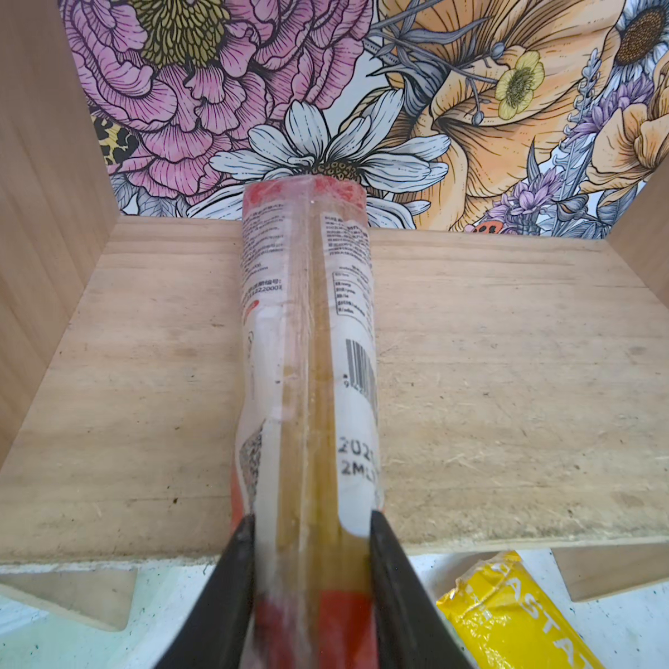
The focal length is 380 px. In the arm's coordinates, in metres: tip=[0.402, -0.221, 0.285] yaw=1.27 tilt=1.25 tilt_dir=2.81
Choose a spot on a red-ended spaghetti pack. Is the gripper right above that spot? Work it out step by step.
Red-ended spaghetti pack: pixel (321, 602)
Going straight down, the gripper lands at: (310, 539)
Error right in the image ≈ 0.001 m
Error up in the image ≈ -0.014 m
Image right, in the arm's axes = (cos(yaw), sin(yaw)) = (cos(1.27), sin(1.27)) = (0.296, 0.955)
Image up, in the arm's axes = (-sin(yaw), cos(yaw)) = (-0.955, 0.296)
Move = error right · image right + error up · image up = 0.001 · (0.296, 0.955) + (-0.014) · (-0.955, 0.296) = (0.014, -0.003) m
Target = tip + move = (0.402, -0.221) + (0.014, -0.003) = (0.416, -0.224) m
Distance to move = √(0.014² + (-0.003)²) = 0.014 m
Lined up (within 0.02 m)? 0.014 < 0.02, so yes
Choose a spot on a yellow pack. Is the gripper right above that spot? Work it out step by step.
Yellow pack: pixel (514, 630)
Going straight down, the gripper lands at: (310, 539)
Error right in the image ≈ 0.180 m
Error up in the image ≈ 0.014 m (measured in the arm's xy plane; from this camera angle, the point appears below the landing spot)
Image right, in the arm's axes = (cos(yaw), sin(yaw)) = (cos(1.27), sin(1.27)) = (0.296, 0.955)
Image up, in the arm's axes = (-sin(yaw), cos(yaw)) = (-0.955, 0.296)
Move = error right · image right + error up · image up = 0.180 · (0.296, 0.955) + 0.014 · (-0.955, 0.296) = (0.040, 0.176) m
Target = tip + move = (0.402, -0.221) + (0.040, 0.176) = (0.442, -0.045) m
Distance to move = √(0.040² + 0.176²) = 0.180 m
Lined up (within 0.02 m)? 0.180 ≥ 0.02, so no
